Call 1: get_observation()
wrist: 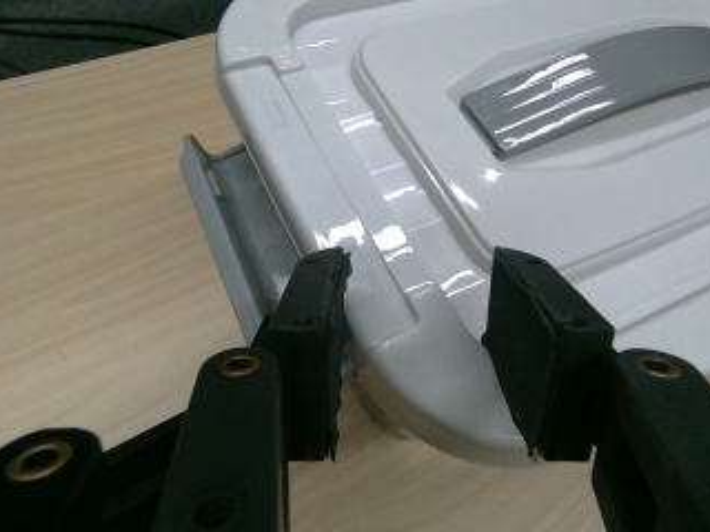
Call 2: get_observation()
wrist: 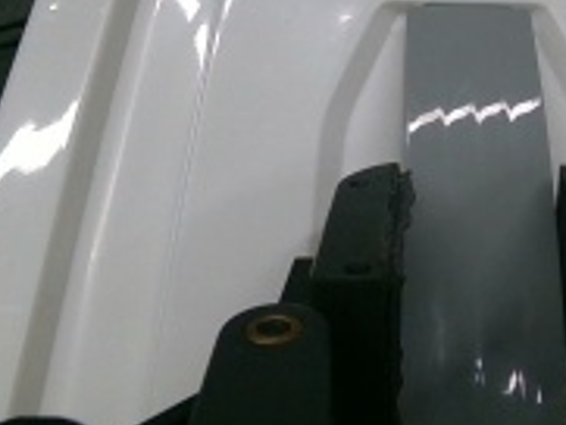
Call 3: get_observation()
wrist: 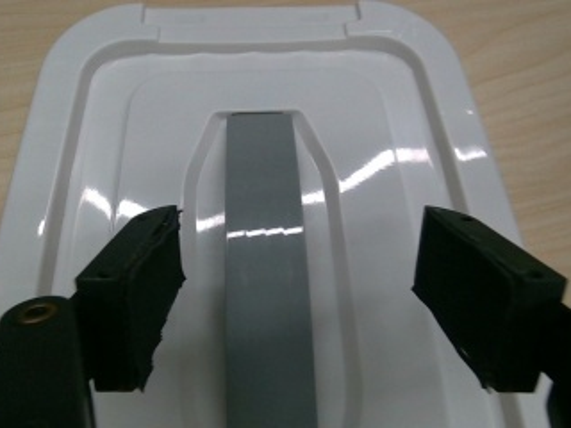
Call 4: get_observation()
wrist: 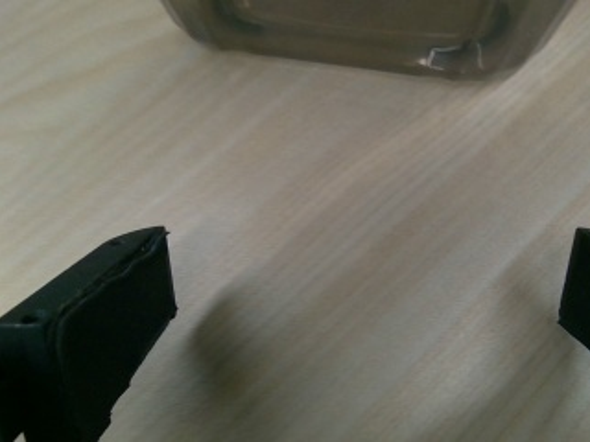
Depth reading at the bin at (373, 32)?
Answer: It's about 0.139 metres away.
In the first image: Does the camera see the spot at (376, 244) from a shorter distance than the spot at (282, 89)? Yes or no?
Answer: Yes
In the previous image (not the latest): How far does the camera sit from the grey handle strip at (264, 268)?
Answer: I'd estimate 0.124 metres.
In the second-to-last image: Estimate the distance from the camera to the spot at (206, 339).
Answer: Depth: 0.125 metres.
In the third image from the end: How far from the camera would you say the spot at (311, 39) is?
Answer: 0.172 metres from the camera.
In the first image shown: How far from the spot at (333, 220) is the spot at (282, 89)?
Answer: Estimated: 0.063 metres.
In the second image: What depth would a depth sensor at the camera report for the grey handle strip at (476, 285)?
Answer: I'd say 0.102 metres.
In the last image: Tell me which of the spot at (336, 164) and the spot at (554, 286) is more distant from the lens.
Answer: The spot at (336, 164) is further away.
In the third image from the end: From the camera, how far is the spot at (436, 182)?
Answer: About 0.117 metres from the camera.
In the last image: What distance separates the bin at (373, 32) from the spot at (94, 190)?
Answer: About 0.107 metres apart.
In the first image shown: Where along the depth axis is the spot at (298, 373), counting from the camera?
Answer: Roughly 0.075 metres from the viewpoint.
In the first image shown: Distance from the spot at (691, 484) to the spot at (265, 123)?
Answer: Approximately 0.141 metres.
